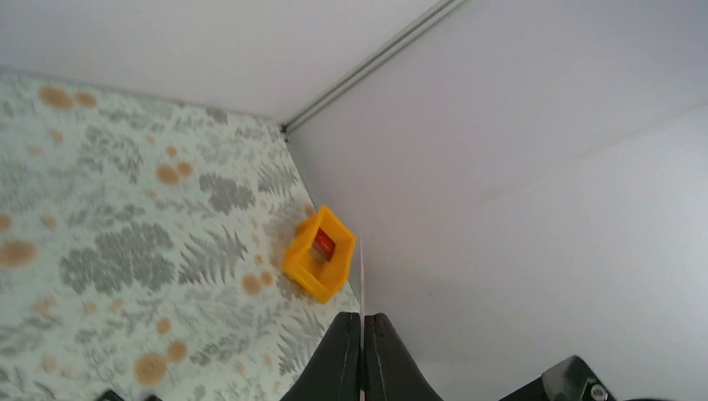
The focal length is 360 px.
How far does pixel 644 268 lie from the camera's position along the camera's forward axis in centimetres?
68.3

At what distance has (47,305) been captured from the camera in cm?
40.3

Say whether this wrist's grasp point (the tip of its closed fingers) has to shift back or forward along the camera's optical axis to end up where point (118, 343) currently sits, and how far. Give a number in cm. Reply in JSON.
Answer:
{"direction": "forward", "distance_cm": 34.5}

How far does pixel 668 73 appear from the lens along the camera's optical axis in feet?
2.119

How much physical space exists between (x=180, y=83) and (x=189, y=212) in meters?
0.246

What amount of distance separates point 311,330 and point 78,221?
1.427 ft

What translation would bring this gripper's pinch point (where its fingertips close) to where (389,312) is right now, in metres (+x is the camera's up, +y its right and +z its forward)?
(-0.256, 0.086, 0.840)

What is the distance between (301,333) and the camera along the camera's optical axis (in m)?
0.691

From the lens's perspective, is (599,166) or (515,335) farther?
(515,335)

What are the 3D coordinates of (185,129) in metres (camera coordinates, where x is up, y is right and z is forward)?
(0.135, -0.327, 0.692)

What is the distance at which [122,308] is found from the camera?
462 millimetres

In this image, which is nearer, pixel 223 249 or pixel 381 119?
pixel 223 249

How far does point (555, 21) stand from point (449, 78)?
229mm

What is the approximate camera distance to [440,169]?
0.849 metres

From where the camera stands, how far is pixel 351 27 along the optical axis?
73.0cm

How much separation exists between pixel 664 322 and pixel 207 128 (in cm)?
96.7

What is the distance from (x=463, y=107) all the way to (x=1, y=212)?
2.612ft

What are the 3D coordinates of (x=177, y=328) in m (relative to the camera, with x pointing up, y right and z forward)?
(-0.182, -0.251, 0.506)

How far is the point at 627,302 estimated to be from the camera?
701 millimetres

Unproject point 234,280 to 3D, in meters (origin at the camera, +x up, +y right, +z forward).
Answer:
(-0.140, -0.210, 0.623)

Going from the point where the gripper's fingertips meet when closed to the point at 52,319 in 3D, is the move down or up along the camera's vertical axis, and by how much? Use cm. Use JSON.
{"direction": "down", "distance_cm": 10.0}

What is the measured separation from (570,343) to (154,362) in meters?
0.776

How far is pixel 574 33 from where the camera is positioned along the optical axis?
0.706 meters

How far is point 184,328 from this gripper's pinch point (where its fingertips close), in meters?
0.509

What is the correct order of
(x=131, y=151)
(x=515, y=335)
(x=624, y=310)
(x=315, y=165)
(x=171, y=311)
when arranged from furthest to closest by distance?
(x=315, y=165) > (x=515, y=335) > (x=624, y=310) > (x=131, y=151) > (x=171, y=311)

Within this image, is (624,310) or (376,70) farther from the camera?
(376,70)

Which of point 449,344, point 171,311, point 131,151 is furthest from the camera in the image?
point 449,344
